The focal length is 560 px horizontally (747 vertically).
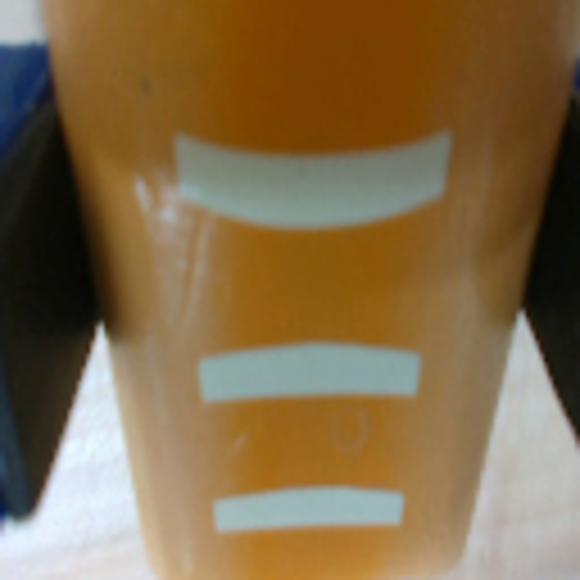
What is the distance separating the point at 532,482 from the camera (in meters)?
0.100

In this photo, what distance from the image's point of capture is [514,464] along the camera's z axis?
0.319ft

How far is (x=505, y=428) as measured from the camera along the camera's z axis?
0.093 meters

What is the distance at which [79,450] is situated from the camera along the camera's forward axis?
94 mm

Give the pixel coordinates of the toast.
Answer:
(319,296)

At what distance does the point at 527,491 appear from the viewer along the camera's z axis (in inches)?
3.96

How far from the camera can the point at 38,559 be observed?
10.4 centimetres
